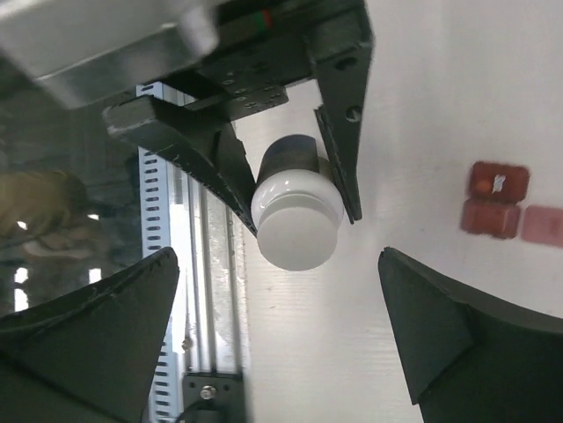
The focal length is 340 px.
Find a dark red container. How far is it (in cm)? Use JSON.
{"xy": [542, 228], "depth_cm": 24.9}
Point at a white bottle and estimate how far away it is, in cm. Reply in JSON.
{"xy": [297, 207], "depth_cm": 15.8}
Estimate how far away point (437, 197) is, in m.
0.30
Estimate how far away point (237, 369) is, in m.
0.35
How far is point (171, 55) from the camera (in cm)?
7.6
